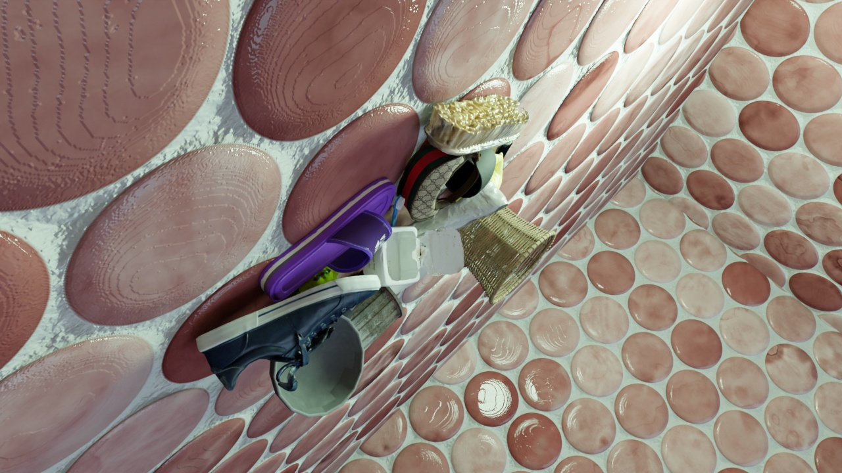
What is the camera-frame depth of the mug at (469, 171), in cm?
115.2
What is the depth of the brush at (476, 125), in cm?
100.8
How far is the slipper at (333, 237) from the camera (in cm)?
95.2
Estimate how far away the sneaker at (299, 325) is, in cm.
91.9
